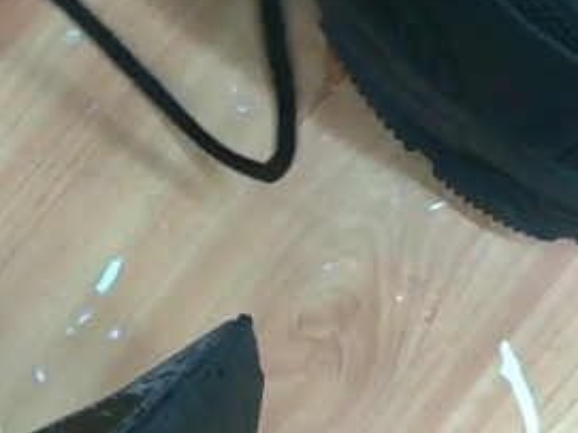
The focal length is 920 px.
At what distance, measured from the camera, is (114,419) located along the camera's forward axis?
4.18 inches

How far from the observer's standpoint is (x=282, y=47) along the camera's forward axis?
0.225 meters

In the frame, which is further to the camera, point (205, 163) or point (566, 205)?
point (205, 163)

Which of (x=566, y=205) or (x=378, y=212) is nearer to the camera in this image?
(x=566, y=205)

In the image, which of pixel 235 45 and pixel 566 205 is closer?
pixel 566 205

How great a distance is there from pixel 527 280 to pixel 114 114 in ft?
0.356

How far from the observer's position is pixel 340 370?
229 millimetres

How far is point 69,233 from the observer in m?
0.221

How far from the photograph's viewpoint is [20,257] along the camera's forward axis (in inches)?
8.68

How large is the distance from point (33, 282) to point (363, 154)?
0.264 feet

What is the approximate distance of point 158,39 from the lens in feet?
0.728

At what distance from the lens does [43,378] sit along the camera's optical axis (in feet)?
0.728

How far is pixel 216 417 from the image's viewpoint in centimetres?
12.7

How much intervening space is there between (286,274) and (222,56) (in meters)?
0.053

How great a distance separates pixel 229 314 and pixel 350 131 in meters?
0.053

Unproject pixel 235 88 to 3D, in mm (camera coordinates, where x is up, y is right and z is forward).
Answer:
(30, -11, 224)

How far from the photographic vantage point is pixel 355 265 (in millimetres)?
229

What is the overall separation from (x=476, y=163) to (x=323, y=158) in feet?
0.133

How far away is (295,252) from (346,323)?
0.85 inches

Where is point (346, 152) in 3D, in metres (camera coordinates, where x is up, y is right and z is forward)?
(0.016, 0.015, 0.227)

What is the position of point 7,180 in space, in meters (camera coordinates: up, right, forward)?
(0.008, -0.060, 0.220)
